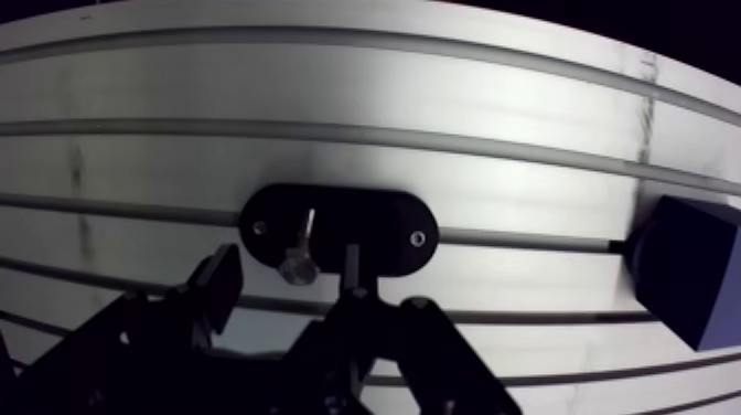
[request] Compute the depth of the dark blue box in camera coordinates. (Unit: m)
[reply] 0.193
